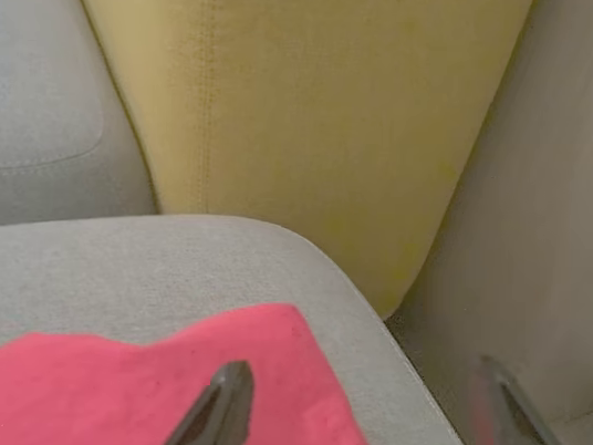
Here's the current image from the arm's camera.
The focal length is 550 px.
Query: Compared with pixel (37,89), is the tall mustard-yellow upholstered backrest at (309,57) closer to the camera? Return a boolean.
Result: true
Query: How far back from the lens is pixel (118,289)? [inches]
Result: 13.1 inches
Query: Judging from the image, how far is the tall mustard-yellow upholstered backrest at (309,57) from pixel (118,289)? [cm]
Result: 22.1 centimeters
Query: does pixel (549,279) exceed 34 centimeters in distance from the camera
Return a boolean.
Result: true
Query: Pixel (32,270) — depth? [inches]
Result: 13.2 inches
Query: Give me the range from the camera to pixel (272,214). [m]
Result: 0.513 meters
